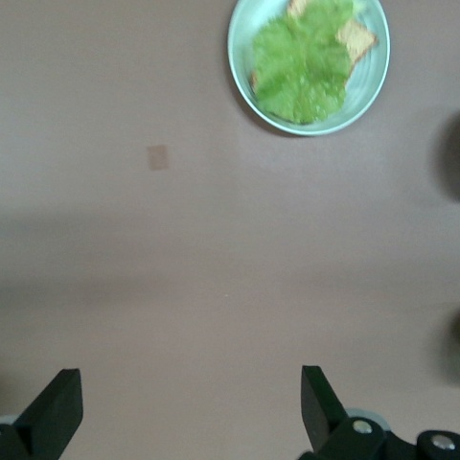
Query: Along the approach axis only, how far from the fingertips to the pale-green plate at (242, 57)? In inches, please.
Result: 11.9 inches more.
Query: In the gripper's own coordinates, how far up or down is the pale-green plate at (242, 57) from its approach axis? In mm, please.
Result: The up/down move of the end effector in its own frame that lines it up with the pale-green plate at (242, 57) is 248 millimetres up.
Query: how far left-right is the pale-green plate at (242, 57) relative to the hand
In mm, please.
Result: 41 millimetres to the right to line up with the pale-green plate at (242, 57).
